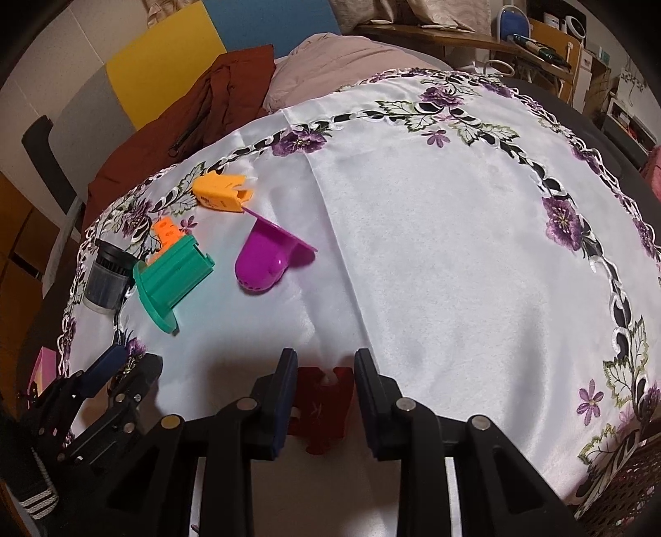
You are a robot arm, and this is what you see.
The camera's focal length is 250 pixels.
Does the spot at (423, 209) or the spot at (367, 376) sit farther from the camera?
The spot at (423, 209) is farther.
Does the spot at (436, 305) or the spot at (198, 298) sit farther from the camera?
The spot at (198, 298) is farther.
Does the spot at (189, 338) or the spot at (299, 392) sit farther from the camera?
The spot at (189, 338) is farther.
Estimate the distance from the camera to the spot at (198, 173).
About 269 millimetres from the camera.
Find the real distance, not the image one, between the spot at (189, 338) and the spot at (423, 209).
It's about 200 millimetres.
